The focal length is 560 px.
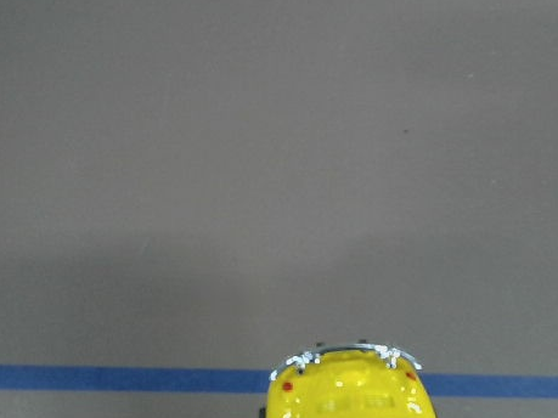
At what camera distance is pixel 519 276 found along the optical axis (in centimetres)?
25.2

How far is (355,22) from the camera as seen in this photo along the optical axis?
26.4cm

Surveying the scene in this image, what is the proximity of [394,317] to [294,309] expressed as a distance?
1.77 inches

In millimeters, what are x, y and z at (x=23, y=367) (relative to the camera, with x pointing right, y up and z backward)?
(-105, -66, -235)

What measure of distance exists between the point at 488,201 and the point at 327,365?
5.55 inches

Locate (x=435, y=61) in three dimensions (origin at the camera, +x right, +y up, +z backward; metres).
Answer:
(0.074, 0.069, -0.264)

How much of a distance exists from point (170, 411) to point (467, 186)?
0.165 metres

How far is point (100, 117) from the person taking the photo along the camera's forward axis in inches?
9.89

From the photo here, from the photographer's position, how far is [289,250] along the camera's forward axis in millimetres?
248

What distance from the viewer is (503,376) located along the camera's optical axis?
9.65 inches

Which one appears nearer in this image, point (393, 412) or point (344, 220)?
point (393, 412)

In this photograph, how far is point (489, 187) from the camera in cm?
25.7

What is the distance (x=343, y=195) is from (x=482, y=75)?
89 millimetres

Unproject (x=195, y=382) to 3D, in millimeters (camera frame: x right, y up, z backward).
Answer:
(-36, -74, -238)

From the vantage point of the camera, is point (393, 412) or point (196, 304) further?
point (196, 304)

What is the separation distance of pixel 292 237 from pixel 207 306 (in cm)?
4.8

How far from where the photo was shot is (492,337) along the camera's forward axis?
0.247m

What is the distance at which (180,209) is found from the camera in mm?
248

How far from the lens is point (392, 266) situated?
25.0cm

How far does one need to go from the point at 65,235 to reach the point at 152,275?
0.133ft

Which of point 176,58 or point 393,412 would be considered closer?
point 393,412
